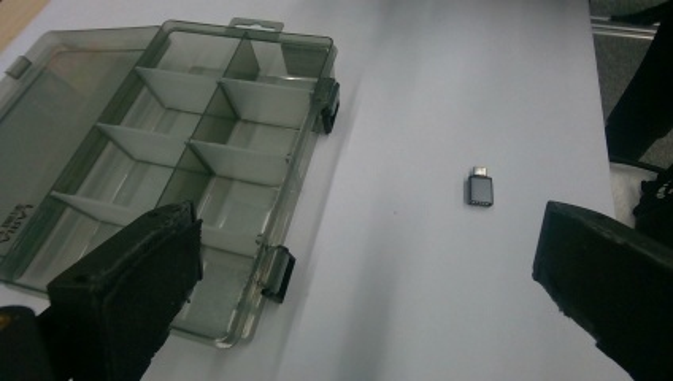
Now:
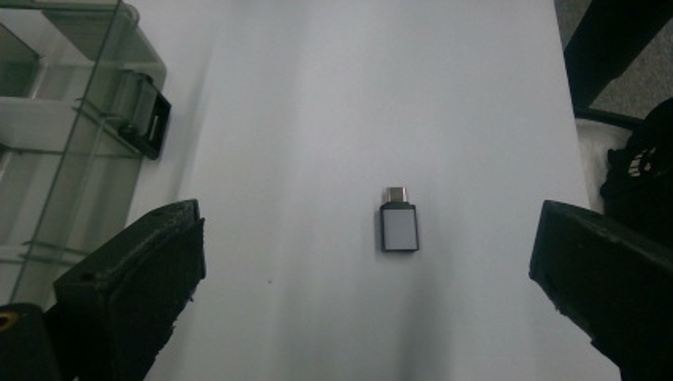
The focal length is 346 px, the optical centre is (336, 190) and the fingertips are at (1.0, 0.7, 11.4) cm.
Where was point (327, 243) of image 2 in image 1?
[432, 195]
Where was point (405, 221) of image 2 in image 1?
[485, 186]
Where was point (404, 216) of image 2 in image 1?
[484, 183]
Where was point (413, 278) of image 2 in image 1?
[488, 223]
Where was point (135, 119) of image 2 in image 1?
[331, 106]
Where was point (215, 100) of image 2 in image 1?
[364, 105]
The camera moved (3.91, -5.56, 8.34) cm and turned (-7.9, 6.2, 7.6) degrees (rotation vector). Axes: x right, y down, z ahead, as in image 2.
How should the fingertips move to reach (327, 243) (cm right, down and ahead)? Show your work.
Same point in image 1: (432, 195)
Lens distortion: small
With the camera's turn undone = (432, 195) rotated by (7.9, -6.2, -7.6) degrees = (390, 137)
Parallax in y = 137 - 243 = -106 px
Pixels from centre = 137 - 190 = -53 px
Depth = (focal length · move down - pixels from centre · move ahead) / parallax = (346 · (-5.56) - (-53) · 8.34) / (-106) = (-1923.76 - (-442.02)) / (-106) = -1481.74 / (-106) = 14.0 cm
Right of the camera = (x - centre x) · depth / focal length = (327 - 336) · 14.0 / 346 = -0.4 cm
Down from the camera = (y - centre y) · depth / focal length = (243 - 190) · 14.0 / 346 = 2.1 cm
Offset = (right, down, depth) - fingertips = (-0.4, 2.1, 14.0) - (1.0, 0.7, 11.4) = (-1.4, 1.4, 2.6) cm
If I closed now, would that point be between the fingertips? no
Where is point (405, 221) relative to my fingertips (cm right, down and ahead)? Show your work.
Same point in image 1: (485, 186)
Lens distortion: small
With the camera's turn undone = (485, 186) rotated by (7.9, -6.2, -7.6) degrees = (439, 122)
Parallax in y = 122 - 221 = -99 px
Pixels from centre = 122 - 190 = -68 px
Depth = (focal length · move down - pixels from centre · move ahead) / parallax = (346 · (-5.56) - (-68) · 8.34) / (-99) = (-1923.76 - (-567.12)) / (-99) = -1356.64 / (-99) = 13.7 cm
Right of the camera = (x - centre x) · depth / focal length = (405 - 336) · 13.7 / 346 = 2.7 cm
Down from the camera = (y - centre y) · depth / focal length = (221 - 190) · 13.7 / 346 = 1.2 cm
Offset = (right, down, depth) - fingertips = (2.7, 1.2, 13.7) - (1.0, 0.7, 11.4) = (1.7, 0.5, 2.3) cm
If I closed now, would that point be between the fingertips? no
